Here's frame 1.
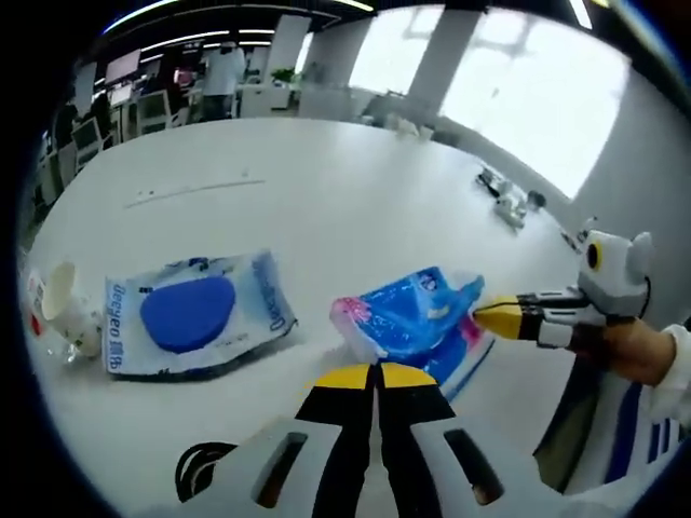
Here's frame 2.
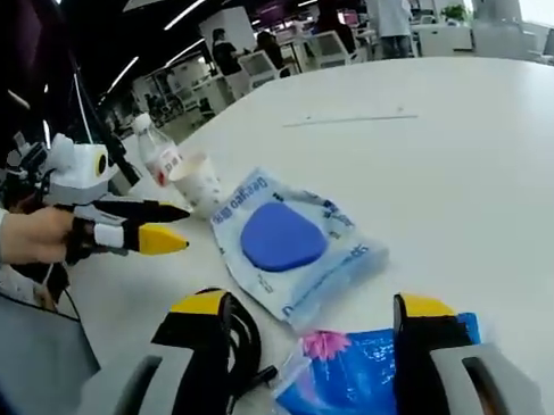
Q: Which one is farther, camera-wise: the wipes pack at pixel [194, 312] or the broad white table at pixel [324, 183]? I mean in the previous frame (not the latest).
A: Comparing the wipes pack at pixel [194, 312] with the broad white table at pixel [324, 183], the object at greater depth is the broad white table.
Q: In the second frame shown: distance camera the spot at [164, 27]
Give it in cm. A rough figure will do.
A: The spot at [164, 27] has a depth from the camera of 388 centimeters.
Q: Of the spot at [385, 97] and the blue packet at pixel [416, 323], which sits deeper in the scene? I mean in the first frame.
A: Looking at the spot at [385, 97] and the blue packet at pixel [416, 323], the one further back is the spot at [385, 97].
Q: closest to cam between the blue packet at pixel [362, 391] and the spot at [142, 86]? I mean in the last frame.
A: Between the blue packet at pixel [362, 391] and the spot at [142, 86], the one more in the foreground is the blue packet at pixel [362, 391].
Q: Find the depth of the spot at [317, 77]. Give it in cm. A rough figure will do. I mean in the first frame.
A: The camera is separated from the spot at [317, 77] by 380 centimeters.
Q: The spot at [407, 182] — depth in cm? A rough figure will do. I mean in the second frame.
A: The distance between the lens and the spot at [407, 182] is 25 centimeters.
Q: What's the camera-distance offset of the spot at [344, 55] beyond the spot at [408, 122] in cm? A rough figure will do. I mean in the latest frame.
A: Along the optical axis, the spot at [344, 55] is offset behind the spot at [408, 122] by 176 centimeters.
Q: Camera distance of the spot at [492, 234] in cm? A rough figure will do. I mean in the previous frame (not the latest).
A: Relative to the camera, the spot at [492, 234] sits at a depth of 49 centimeters.
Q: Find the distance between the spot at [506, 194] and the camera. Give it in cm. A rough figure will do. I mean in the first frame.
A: The distance between the lens and the spot at [506, 194] is 88 centimeters.
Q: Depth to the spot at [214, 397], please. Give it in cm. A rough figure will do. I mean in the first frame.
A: Along the camera's viewing axis, the spot at [214, 397] is 13 centimeters out.
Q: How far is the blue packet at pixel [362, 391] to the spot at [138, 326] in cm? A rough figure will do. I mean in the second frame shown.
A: The estimated distance from the spot at [138, 326] to the blue packet at pixel [362, 391] is 26 centimeters.
